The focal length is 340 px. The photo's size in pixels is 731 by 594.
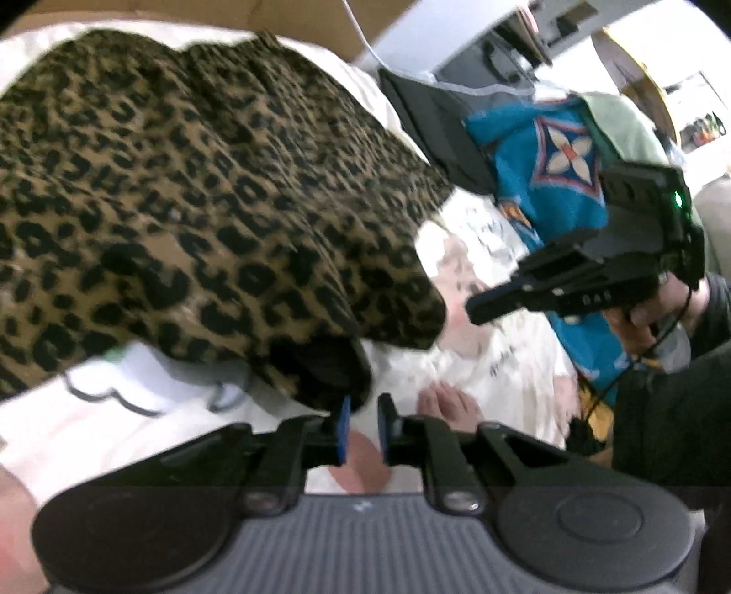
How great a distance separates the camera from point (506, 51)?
701 mm

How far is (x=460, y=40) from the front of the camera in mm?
513

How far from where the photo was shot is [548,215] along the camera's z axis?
59.4cm

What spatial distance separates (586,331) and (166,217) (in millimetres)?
721

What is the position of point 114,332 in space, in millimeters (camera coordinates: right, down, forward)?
(-142, 9, 157)

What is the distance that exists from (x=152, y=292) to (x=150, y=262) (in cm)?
1.4

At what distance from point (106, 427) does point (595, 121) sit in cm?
81.3

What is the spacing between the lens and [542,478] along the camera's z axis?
0.061 m

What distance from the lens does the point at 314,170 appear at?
0.297m

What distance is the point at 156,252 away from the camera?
0.143 m

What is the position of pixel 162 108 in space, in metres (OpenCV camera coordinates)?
(-0.161, -0.168, 0.200)

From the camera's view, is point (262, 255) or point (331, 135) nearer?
point (262, 255)

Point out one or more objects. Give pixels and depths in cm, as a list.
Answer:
- turquoise patterned cloth [548, 173]: 56.1 cm

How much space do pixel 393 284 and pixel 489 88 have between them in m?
0.809

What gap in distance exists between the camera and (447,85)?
633 millimetres

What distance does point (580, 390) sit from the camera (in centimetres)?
57.2

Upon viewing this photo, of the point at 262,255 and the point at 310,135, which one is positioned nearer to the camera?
the point at 262,255

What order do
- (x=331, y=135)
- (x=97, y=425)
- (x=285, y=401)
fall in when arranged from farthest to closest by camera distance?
(x=331, y=135)
(x=285, y=401)
(x=97, y=425)
